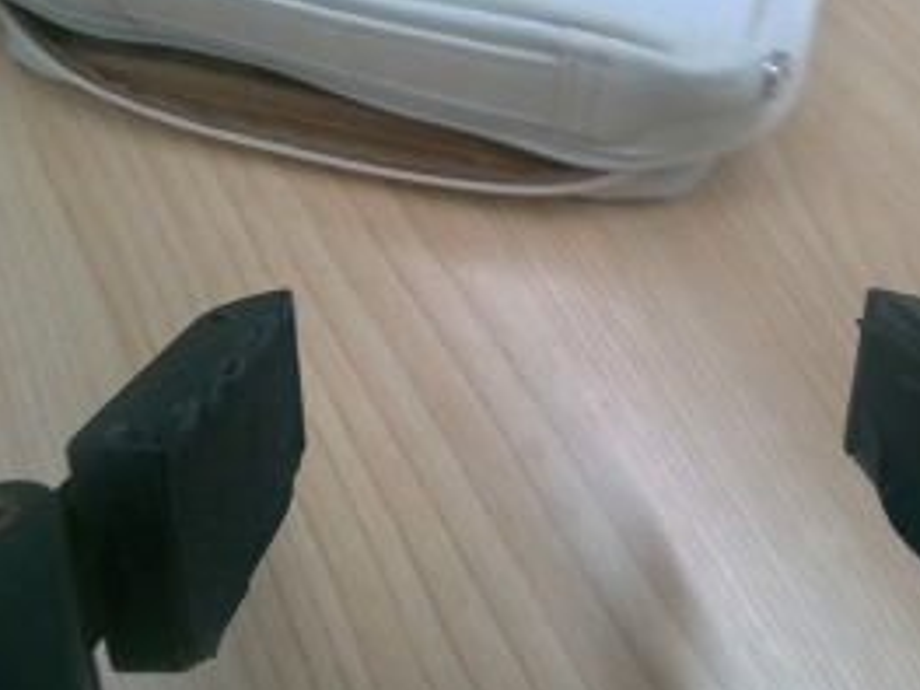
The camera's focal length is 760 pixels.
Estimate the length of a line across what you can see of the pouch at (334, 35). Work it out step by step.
Physical span ≈ 21.2 cm
Edge pixels: (5, 35), (813, 35)
Span in pixels = 813 - 5 = 808 px
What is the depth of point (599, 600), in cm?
15.1
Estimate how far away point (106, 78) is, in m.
0.207
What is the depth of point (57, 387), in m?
0.172
